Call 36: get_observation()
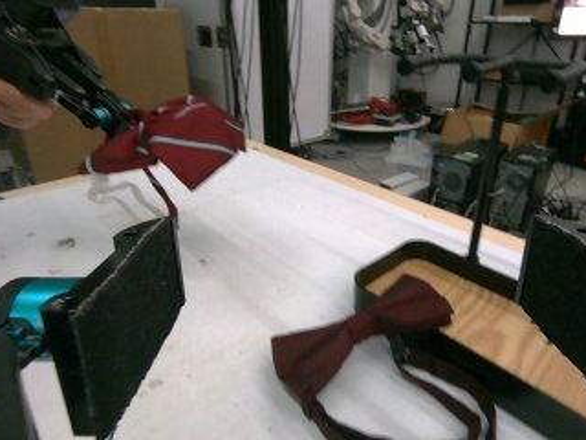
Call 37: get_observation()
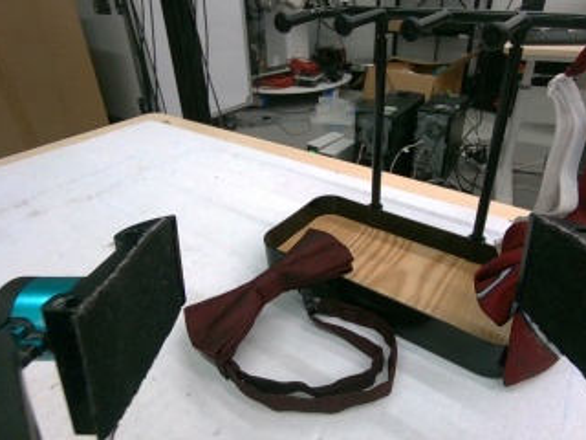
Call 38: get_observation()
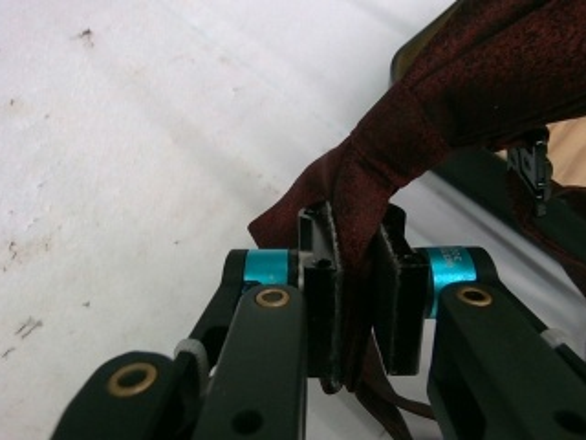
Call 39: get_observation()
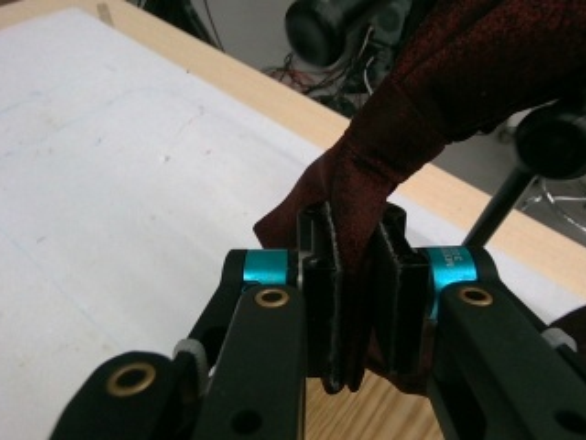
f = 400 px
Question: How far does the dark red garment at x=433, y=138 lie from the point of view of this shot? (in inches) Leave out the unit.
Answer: 3.2

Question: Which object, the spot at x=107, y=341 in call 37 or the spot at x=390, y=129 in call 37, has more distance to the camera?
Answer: spot at x=390, y=129 in call 37

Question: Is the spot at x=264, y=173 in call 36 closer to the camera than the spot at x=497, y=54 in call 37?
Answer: Yes

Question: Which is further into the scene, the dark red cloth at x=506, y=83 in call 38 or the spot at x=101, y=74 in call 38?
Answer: spot at x=101, y=74 in call 38

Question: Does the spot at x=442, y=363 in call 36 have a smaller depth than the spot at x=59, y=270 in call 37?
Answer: Yes

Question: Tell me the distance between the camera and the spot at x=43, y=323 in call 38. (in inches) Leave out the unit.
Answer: 5.7

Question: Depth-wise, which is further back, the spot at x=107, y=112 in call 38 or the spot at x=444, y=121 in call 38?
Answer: spot at x=107, y=112 in call 38

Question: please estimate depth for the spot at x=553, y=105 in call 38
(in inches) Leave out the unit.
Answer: 2.6

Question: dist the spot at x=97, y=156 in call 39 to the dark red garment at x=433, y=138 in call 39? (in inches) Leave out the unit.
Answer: 11.6

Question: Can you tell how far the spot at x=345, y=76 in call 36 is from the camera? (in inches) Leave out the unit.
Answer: 125.4

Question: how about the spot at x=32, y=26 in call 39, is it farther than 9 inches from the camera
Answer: Yes

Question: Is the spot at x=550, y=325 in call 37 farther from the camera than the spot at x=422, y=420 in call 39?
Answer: No

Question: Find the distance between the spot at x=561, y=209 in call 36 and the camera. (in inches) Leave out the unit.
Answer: 71.3

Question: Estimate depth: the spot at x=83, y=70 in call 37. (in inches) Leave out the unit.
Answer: 72.5

